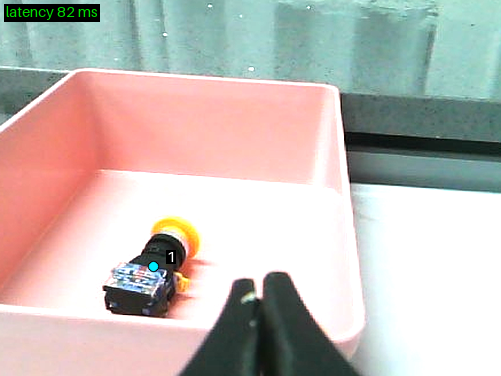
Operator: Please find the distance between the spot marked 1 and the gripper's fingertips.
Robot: 255 mm
